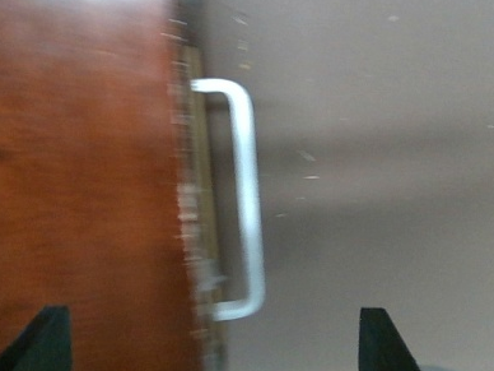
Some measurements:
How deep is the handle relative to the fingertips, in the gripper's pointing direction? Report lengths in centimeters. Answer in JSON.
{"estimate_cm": 17.8}
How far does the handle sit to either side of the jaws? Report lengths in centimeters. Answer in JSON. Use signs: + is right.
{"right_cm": 1.0}
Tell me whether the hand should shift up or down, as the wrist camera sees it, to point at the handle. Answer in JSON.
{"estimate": "up"}
